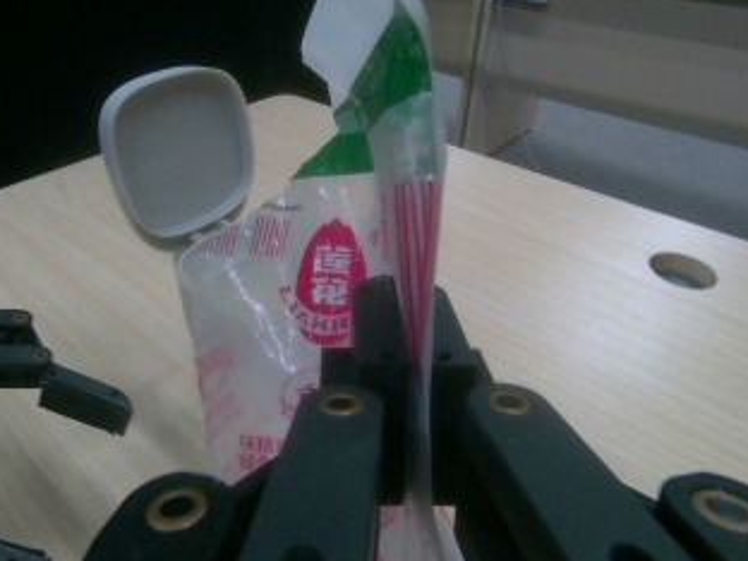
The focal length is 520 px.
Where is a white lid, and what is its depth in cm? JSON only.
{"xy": [173, 121], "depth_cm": 23.6}
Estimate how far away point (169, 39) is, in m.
0.809
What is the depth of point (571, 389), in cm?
31.8
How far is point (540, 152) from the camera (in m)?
2.010
